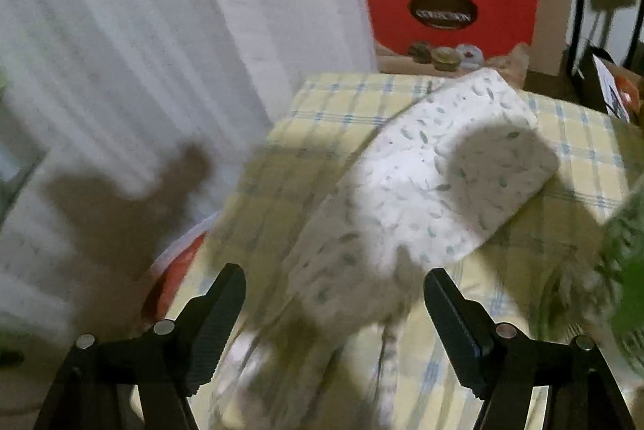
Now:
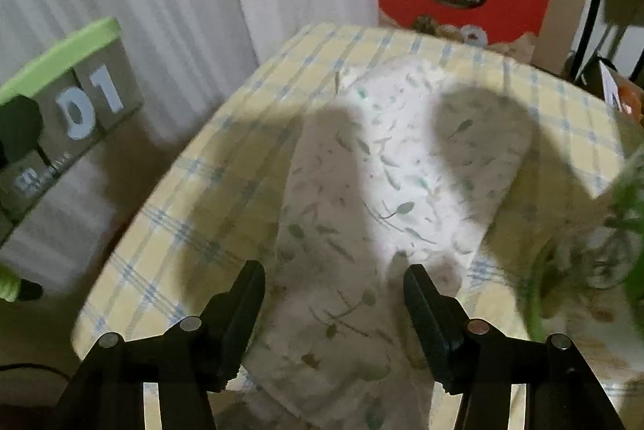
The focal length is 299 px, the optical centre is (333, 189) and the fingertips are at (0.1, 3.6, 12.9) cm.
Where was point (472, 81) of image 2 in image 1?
[478, 120]
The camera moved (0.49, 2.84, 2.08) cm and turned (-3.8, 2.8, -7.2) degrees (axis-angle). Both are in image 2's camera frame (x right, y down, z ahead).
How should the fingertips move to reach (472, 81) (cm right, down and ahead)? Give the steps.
Same point in image 1: (478, 120)
Lens distortion: too large to triangulate
Depth by eye ~ 21.3 cm
Right of the camera ~ 11.3 cm
Down from the camera ~ -8.8 cm
From the fingertips = (right, down, depth) - fingertips = (11.3, -8.8, 21.3) - (0.1, 3.6, 12.9) = (11.2, -12.4, 8.4) cm
Would closing now pinch that exact spot? no
